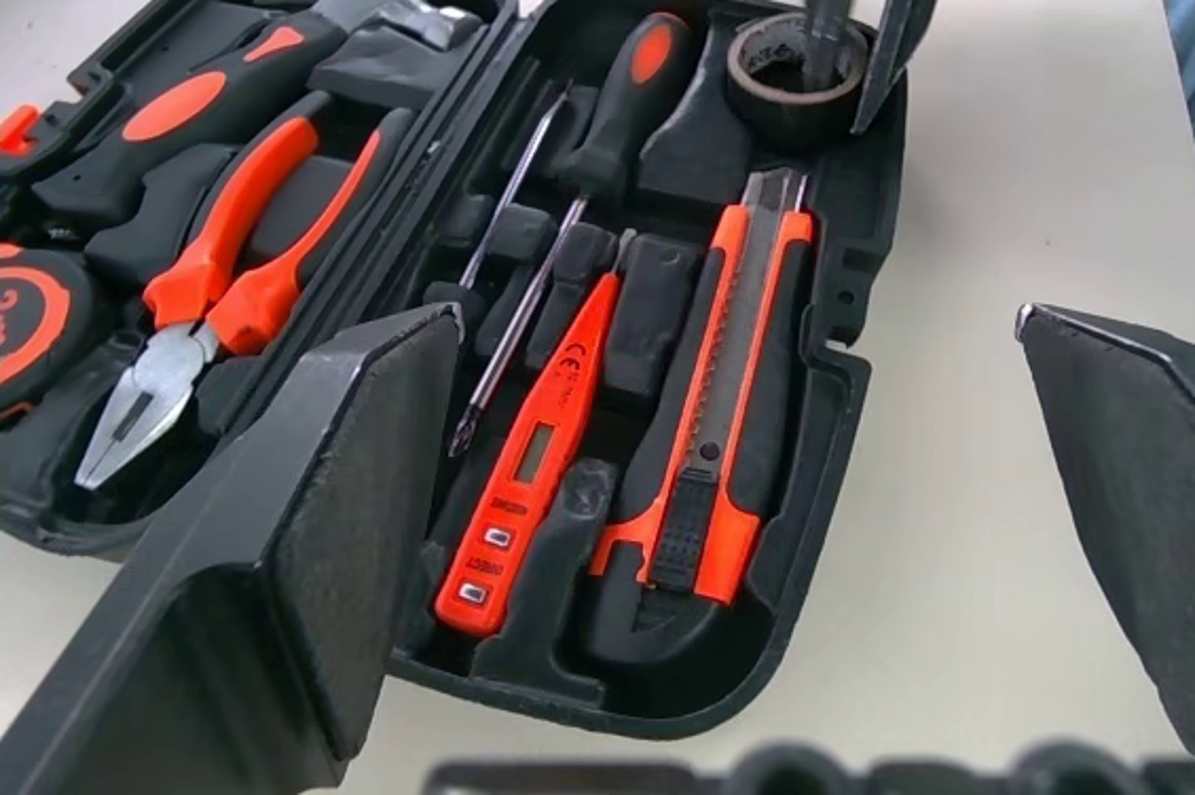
What gripper opening do I need for the black-and-orange-handled screwdriver seen at (x=699, y=489)?
Options: 73 millimetres | 35 millimetres
35 millimetres
Looking at this photo, what's the depth of the black-and-orange-handled screwdriver seen at (x=699, y=489)?
Options: 210 millimetres | 378 millimetres
210 millimetres
